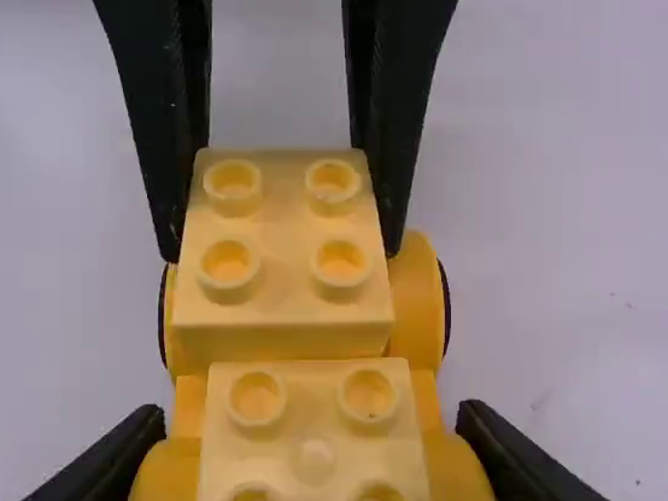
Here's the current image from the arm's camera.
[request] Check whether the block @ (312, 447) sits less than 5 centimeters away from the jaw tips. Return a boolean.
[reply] true
